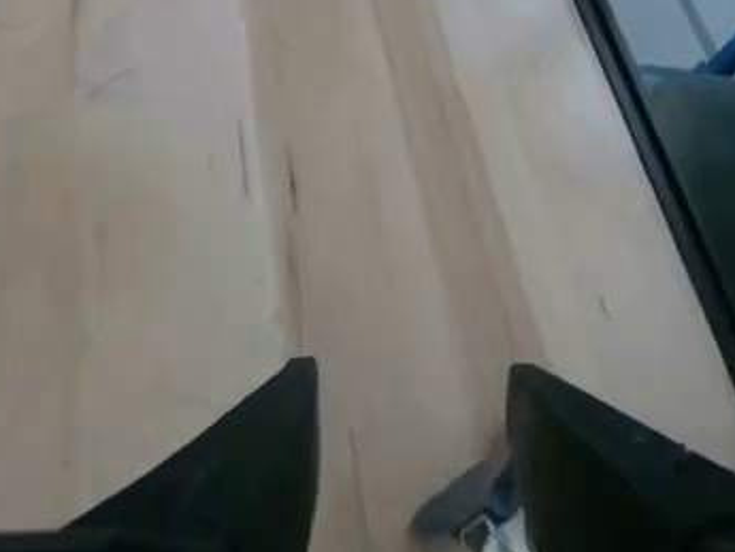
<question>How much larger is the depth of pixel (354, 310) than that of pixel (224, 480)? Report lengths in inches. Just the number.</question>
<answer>4.5</answer>
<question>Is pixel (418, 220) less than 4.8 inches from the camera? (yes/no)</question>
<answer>No</answer>
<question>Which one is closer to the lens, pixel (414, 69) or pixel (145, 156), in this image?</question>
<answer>pixel (145, 156)</answer>
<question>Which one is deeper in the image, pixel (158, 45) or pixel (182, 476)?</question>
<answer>pixel (158, 45)</answer>
